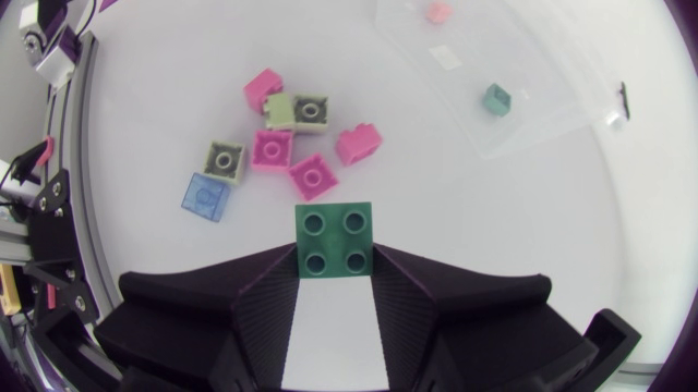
Prompt: How about the green four-stud duplo brick at (334, 242), does it exceed 0.01 m across? (yes/no)
Response: Yes

